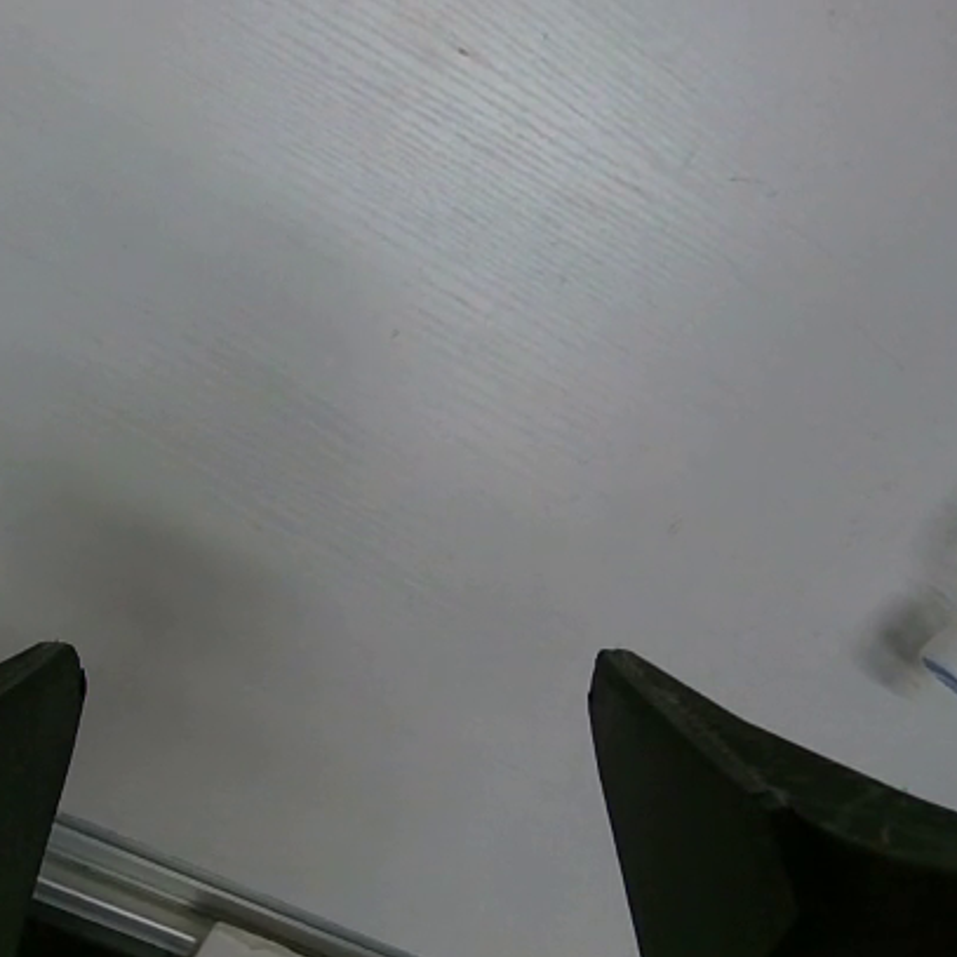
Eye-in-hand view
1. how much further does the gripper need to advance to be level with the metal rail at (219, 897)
About 45 millimeters
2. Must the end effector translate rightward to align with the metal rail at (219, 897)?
No
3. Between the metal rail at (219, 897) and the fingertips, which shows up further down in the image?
The metal rail at (219, 897)
